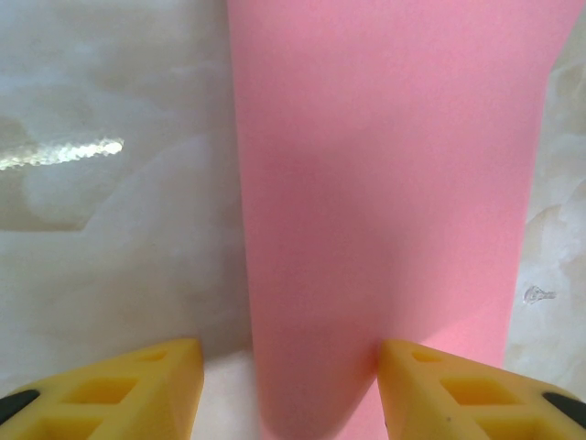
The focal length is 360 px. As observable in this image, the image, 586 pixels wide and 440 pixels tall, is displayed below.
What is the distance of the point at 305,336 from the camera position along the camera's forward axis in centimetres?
9.6

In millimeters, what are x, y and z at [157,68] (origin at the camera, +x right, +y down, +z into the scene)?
(-26, -31, 72)

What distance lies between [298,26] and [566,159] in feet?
0.30

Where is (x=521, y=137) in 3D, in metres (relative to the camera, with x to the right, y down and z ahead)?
(0.066, -0.024, 0.100)

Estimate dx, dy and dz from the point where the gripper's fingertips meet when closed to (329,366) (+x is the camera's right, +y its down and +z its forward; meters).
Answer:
(0.011, 0.006, 0.007)

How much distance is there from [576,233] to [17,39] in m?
0.16

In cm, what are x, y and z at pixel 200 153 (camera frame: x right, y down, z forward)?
(-1.9, -1.5, 7.9)

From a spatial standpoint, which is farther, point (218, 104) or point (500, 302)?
point (500, 302)

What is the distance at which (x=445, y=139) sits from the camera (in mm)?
92

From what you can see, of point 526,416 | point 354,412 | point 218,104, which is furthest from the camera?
point 354,412

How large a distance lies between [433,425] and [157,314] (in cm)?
6.3

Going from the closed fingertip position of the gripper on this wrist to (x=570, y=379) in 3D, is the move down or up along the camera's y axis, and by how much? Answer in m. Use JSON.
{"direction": "down", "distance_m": 0.026}

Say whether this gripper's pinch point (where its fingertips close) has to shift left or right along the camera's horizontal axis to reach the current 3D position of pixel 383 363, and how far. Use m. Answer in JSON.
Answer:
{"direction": "right", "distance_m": 0.023}

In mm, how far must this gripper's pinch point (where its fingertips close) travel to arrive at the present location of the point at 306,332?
7

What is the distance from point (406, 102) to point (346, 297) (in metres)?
0.05

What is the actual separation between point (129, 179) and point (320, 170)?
0.138 ft

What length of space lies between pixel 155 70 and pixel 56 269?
48 millimetres

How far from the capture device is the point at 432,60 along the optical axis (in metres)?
0.08

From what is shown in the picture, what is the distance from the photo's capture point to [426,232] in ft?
0.32

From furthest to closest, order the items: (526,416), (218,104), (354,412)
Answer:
(354,412) → (218,104) → (526,416)

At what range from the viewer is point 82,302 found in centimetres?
8.1

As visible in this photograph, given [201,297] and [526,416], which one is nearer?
[526,416]

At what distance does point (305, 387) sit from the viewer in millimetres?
101

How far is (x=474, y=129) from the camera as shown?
0.307ft

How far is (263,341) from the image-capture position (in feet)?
0.31

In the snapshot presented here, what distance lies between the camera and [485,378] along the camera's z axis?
6.9 centimetres

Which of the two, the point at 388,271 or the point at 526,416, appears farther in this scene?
the point at 388,271
